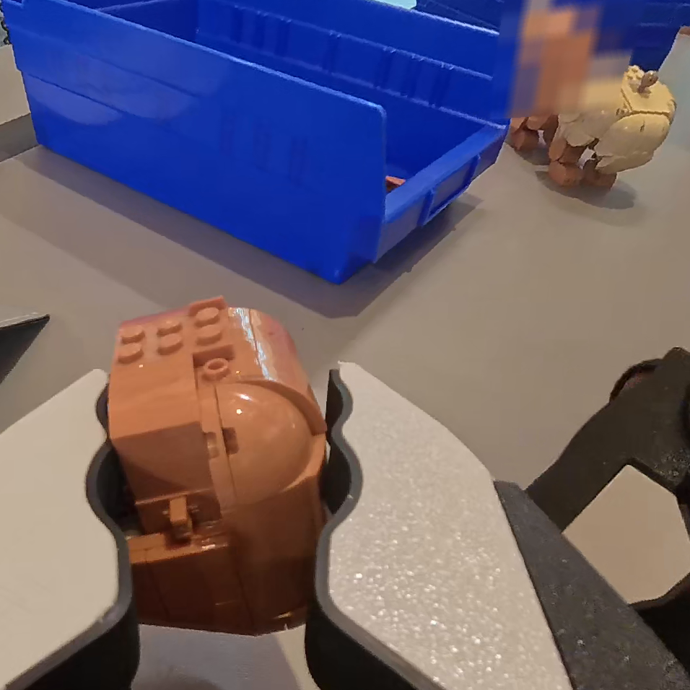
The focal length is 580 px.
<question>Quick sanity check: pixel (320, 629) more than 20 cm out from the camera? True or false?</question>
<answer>false</answer>
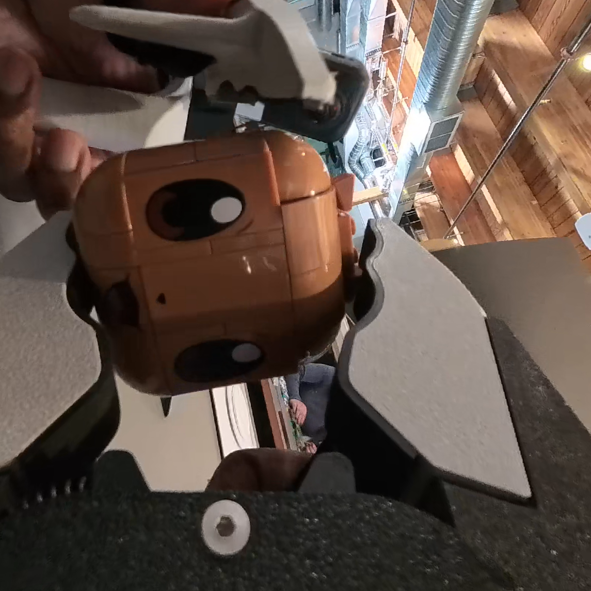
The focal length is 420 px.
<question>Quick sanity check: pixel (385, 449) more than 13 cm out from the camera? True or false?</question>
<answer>false</answer>
